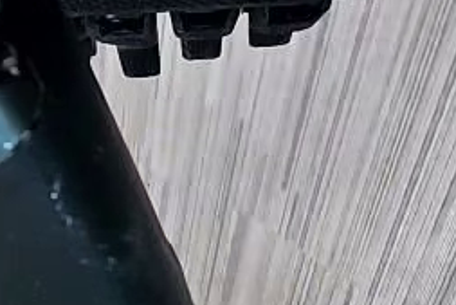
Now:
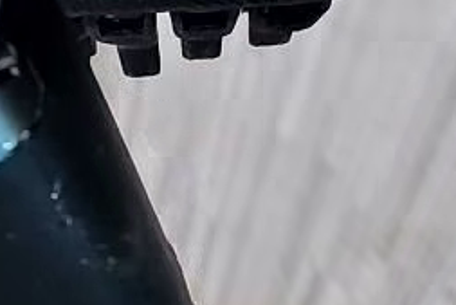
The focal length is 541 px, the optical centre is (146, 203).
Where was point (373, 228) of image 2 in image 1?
[279, 177]
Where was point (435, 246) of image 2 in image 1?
[320, 183]
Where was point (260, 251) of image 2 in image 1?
[203, 215]
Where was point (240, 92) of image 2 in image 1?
[179, 82]
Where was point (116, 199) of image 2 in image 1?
on the gripper
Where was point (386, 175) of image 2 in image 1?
[284, 132]
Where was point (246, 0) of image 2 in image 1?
on the gripper
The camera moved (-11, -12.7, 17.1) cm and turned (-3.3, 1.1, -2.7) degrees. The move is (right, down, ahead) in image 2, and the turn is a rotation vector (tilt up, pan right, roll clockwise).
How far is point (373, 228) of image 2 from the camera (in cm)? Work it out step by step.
Match in image 1: (279, 177)
Lens distortion: small
Without the rotation = (279, 177) rotated by (3.3, -1.1, 2.7) degrees = (270, 152)
Shift in x = 270 - 373 = -103 px
Pixels from centre = 270 - 146 = 124 px
Depth = (focal length * move right - pixels from centre * move ahead) / shift = (541 * (-11) - 124 * 17.1) / (-103) = (-5951 - 2120.4) / (-103) = -8071.4 / (-103) = 78.4 cm
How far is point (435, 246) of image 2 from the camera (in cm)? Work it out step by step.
Match in image 1: (320, 183)
Lens distortion: small
Without the rotation = (320, 183) rotated by (3.3, -1.1, 2.7) degrees = (311, 160)
Shift in x = 311 - 435 = -124 px
Pixels from centre = 311 - 146 = 165 px
Depth = (focal length * move right - pixels from centre * move ahead) / shift = (541 * (-11) - 165 * 17.1) / (-124) = (-5951 - 2821.5) / (-124) = -8772.5 / (-124) = 70.7 cm
